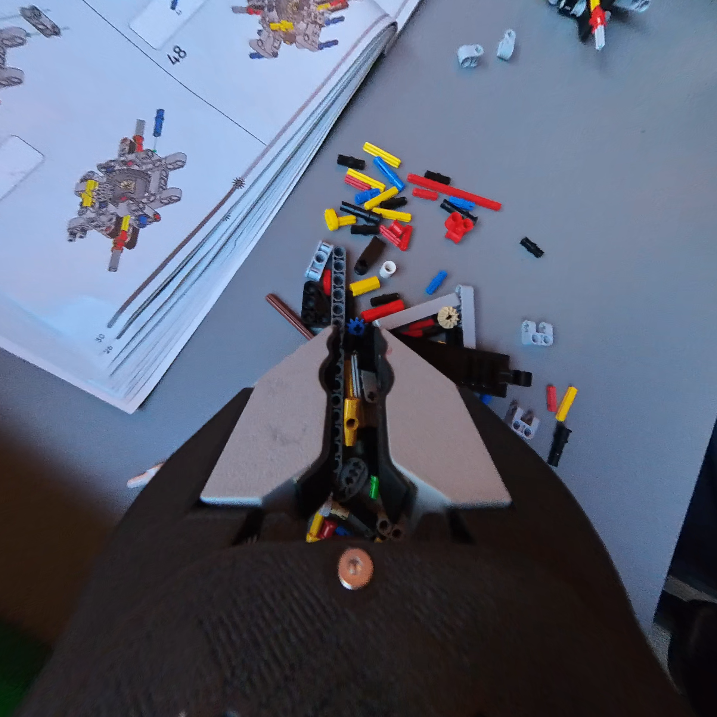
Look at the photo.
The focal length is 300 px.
Which of the point at <200, 470> and the point at <405, 328> is the camera farther from?
A: the point at <200, 470>
B: the point at <405, 328>
B
The point at <405, 328> and the point at <68, 20>: distance?
A: 47 cm
B: 22 cm
C: 100 cm
B
am i right that the point at <321, 102> is further from camera than the point at <523, 217>
A: Yes
B: No
B
How far apart are the point at <200, 470> and the point at <523, 217> in real space, point to point?
A: 49 cm
B: 23 cm
B
